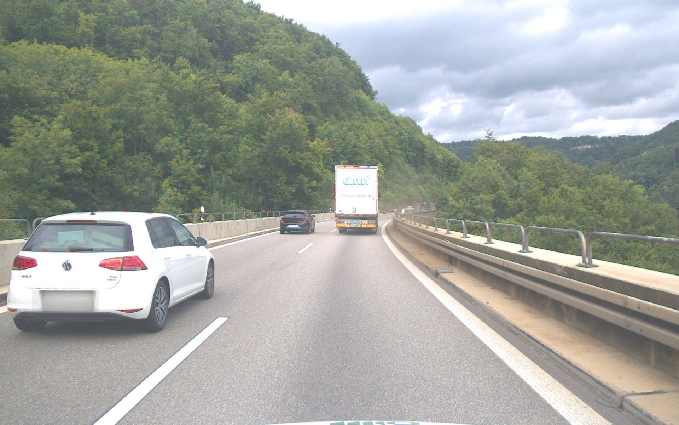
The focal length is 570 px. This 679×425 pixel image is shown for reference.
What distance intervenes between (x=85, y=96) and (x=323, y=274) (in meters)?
57.6

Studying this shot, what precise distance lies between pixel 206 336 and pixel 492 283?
234 inches

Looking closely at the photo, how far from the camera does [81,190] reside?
47.6m

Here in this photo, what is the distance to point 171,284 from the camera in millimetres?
7398

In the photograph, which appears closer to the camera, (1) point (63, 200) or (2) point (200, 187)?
(1) point (63, 200)

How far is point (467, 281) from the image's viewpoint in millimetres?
11493

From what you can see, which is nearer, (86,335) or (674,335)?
(674,335)

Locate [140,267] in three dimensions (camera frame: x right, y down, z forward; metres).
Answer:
(-2.27, 0.62, 6.35)

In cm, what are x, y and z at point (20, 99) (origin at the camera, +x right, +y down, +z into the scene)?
(-2966, -950, 5216)

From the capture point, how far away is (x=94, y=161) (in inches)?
1946

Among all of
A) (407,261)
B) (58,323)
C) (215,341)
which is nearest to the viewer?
(58,323)

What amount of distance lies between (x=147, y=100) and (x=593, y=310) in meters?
59.7

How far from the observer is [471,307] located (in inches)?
359

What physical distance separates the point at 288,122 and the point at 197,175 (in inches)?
792

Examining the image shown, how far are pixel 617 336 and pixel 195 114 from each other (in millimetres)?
65923

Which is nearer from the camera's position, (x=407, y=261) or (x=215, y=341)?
(x=215, y=341)

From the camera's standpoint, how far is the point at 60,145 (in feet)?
165

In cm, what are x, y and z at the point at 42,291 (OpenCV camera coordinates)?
(-282, 73, 533)

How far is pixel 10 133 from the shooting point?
168 ft

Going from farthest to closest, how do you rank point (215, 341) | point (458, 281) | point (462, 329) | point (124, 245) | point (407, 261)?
point (407, 261), point (458, 281), point (462, 329), point (215, 341), point (124, 245)

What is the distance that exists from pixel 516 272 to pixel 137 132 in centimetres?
5681

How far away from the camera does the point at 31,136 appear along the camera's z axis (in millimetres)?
43440

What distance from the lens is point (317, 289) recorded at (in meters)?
11.0
